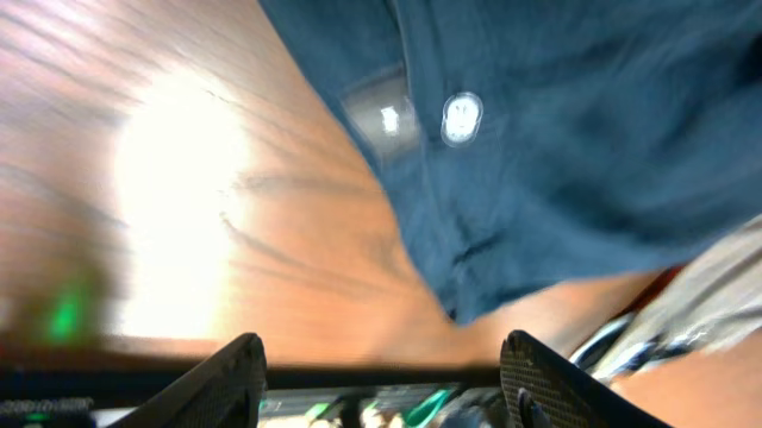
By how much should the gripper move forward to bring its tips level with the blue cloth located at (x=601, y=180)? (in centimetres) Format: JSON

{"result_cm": 17.3}

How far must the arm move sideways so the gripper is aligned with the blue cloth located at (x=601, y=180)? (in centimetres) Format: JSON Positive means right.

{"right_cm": 14.8}

